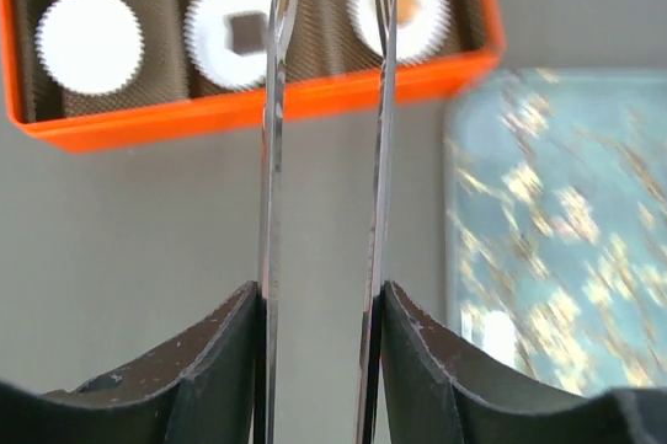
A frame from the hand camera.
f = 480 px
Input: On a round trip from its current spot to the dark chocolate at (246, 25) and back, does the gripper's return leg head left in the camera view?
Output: No
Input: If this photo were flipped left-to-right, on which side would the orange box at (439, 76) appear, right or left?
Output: Left
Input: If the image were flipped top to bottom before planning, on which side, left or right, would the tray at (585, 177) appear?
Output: Right
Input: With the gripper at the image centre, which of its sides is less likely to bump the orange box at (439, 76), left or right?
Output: Left
